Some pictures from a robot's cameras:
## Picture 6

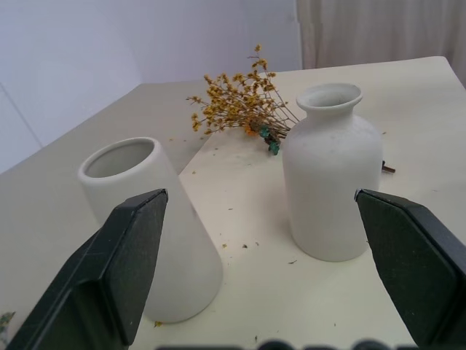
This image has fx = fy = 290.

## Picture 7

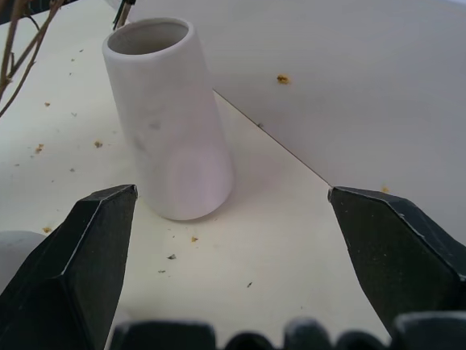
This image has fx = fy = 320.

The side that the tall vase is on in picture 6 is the right.
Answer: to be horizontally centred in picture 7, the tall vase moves right.
